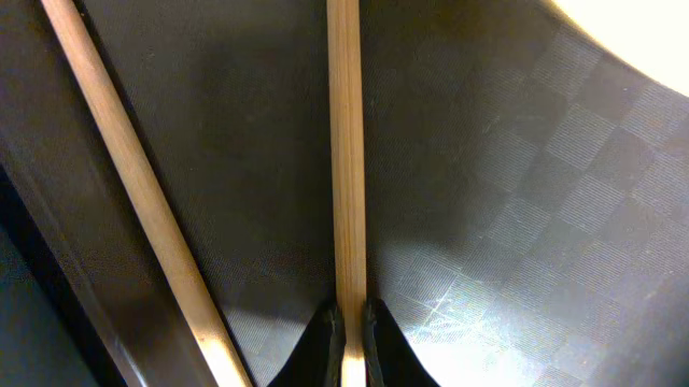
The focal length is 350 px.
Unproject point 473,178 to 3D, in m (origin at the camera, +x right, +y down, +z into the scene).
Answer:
(0.031, -0.004, 0.086)

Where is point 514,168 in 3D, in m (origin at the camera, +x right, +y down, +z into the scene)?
(0.041, -0.006, 0.085)

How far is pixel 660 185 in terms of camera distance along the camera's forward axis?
0.084 metres

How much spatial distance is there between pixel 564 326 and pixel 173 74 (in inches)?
4.73

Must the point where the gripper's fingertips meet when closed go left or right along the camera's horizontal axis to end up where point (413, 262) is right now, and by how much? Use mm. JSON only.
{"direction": "right", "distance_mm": 19}

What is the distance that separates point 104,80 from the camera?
8.1 cm

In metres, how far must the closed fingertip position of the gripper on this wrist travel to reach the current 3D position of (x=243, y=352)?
0.032

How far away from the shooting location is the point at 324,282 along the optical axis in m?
0.094

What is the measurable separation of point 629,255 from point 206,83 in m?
0.114

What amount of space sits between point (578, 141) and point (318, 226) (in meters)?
0.066

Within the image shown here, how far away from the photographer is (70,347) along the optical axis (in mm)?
100

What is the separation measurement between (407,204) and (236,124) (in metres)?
0.046

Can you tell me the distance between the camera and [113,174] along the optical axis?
8.7cm

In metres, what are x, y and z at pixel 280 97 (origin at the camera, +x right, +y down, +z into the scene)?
(-0.016, -0.023, 0.082)

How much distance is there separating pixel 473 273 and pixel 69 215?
0.104 metres

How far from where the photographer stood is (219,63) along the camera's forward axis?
8.0 cm

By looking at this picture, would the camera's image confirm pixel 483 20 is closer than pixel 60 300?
Yes

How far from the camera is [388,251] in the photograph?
0.300ft

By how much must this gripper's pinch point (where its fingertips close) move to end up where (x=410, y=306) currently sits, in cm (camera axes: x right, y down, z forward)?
(1.8, -0.3, 0.0)

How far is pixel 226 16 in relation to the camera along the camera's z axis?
3.06 inches

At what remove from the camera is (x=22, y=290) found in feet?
0.307
